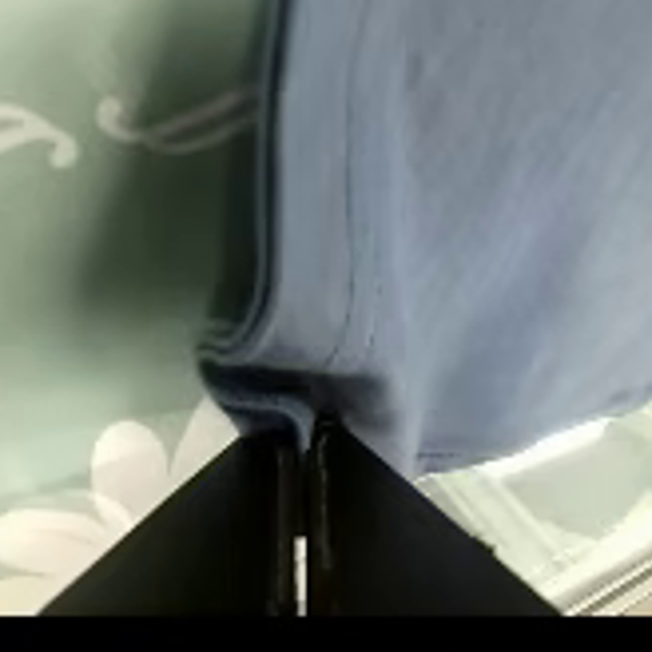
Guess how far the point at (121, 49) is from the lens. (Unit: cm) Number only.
10.7

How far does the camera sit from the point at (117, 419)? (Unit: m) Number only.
0.152

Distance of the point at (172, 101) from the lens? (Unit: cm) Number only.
11.7

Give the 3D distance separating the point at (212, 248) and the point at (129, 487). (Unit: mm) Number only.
52

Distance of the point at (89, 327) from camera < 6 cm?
no

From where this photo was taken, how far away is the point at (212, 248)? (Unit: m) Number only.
0.138

